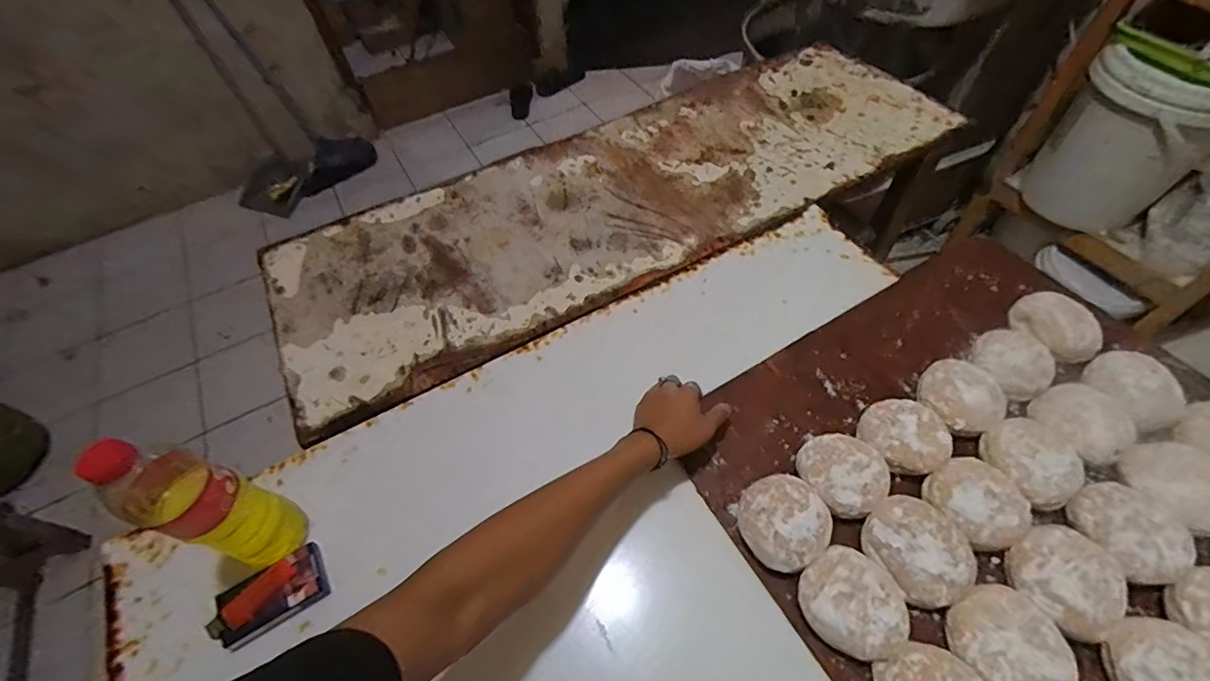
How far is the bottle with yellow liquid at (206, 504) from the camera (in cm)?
44.8
